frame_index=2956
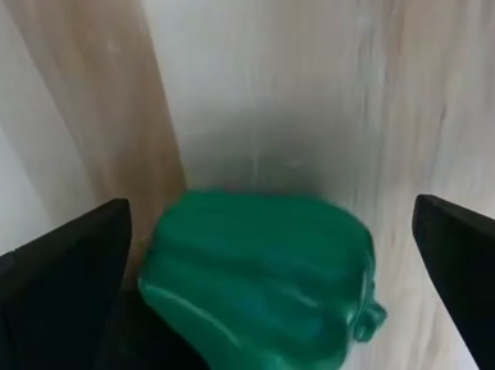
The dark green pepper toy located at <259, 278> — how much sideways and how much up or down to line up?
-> Left: 4 mm, down: 2 mm
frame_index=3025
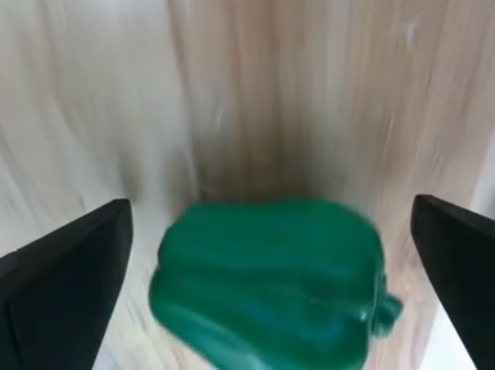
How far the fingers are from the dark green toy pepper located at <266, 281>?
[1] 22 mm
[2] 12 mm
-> [1]
